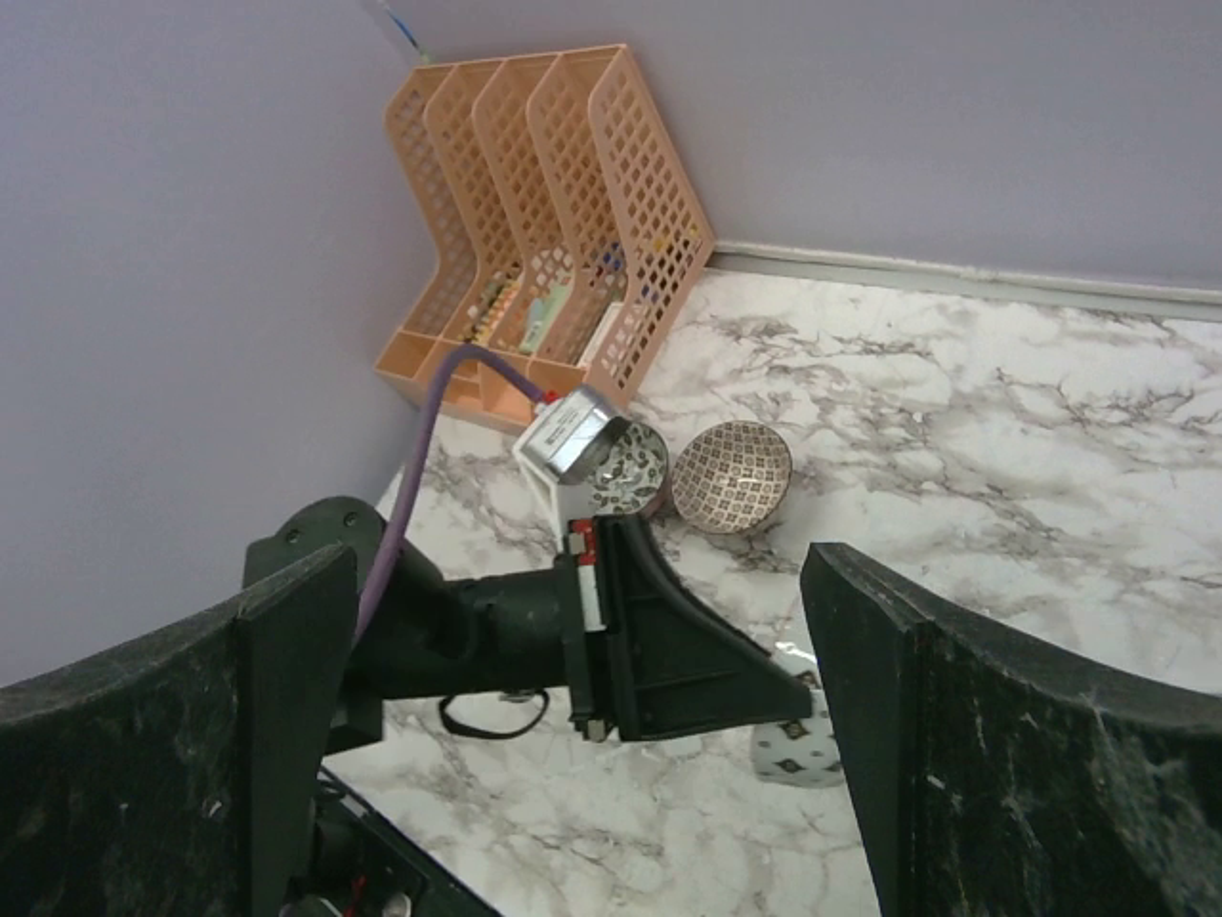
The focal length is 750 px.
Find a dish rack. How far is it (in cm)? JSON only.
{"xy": [562, 211], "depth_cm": 81.2}
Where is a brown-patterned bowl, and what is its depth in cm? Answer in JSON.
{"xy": [732, 476], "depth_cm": 72.8}
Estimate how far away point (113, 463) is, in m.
0.752
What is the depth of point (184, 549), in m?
0.829
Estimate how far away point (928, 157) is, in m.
0.670
